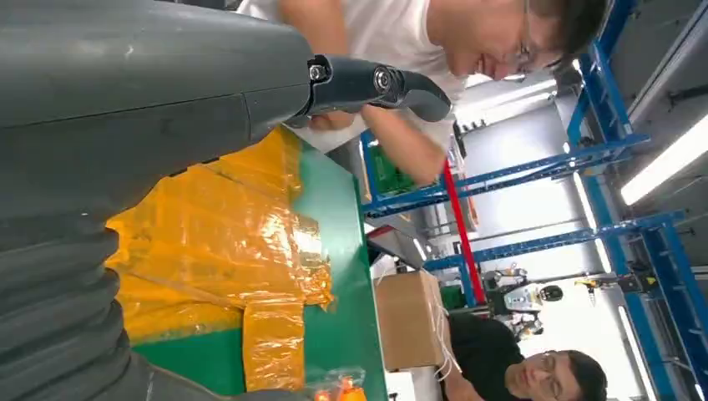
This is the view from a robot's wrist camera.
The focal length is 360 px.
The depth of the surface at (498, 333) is 1136 mm.
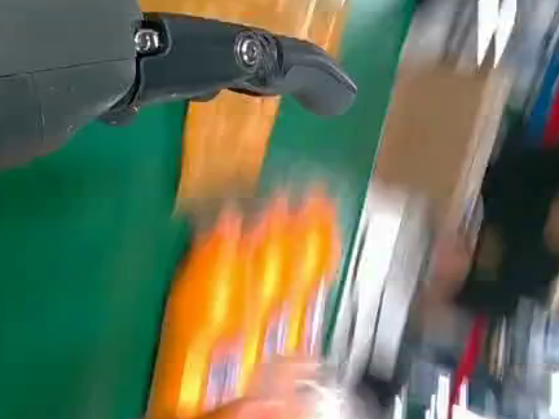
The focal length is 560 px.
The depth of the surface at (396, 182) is 801 mm.
